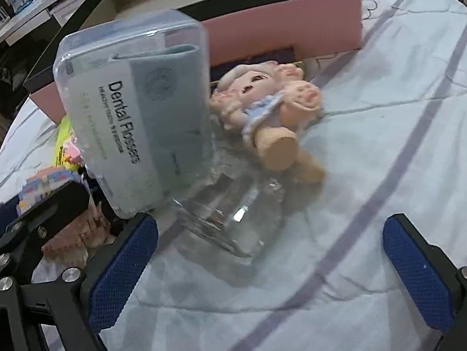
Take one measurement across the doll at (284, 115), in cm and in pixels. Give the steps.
True span ≈ 3.8 cm
Edge pixels: (250, 150), (314, 85)
Span in pixels = √((314 - 250)² + (150 - 85)²) = 91 px
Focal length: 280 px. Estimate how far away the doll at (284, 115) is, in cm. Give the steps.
Depth = focal length × true span / span in pixels = 280 × 3.8 / 91 = 11.7 cm
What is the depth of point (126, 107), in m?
0.090
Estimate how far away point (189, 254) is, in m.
0.120
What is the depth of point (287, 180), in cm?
13.4
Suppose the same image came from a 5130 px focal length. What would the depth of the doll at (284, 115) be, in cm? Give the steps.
Depth = focal length × true span / span in pixels = 5130 × 3.8 / 91 = 214.2 cm
